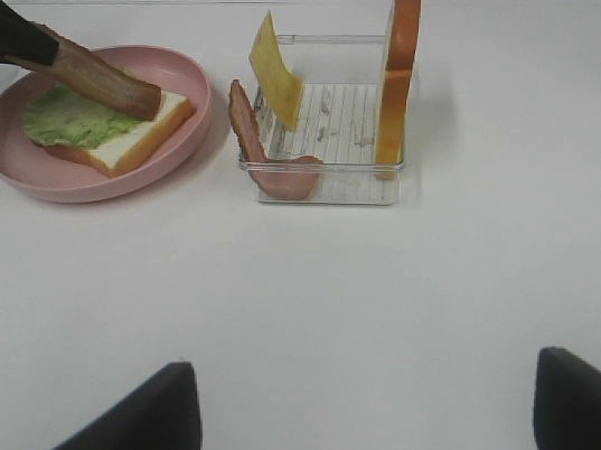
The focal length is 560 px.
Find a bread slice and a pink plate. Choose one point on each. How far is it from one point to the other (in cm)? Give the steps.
Bread slice: at (123, 153), depth ≈ 48.1 cm
Pink plate: at (48, 178), depth ≈ 48.8 cm
Gap across the image ≈ 7.1 cm
Depth gap = 48.8 - 48.1 = 0.7 cm
Straight-line distance = √(gap across the image² + depth gap²) = √(7.1² + 0.7²) = 7.1 cm
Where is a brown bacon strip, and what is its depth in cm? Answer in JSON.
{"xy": [282, 185], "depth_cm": 45.9}
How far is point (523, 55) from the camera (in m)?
0.601
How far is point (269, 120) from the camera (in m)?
0.509
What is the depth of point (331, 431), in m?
0.348
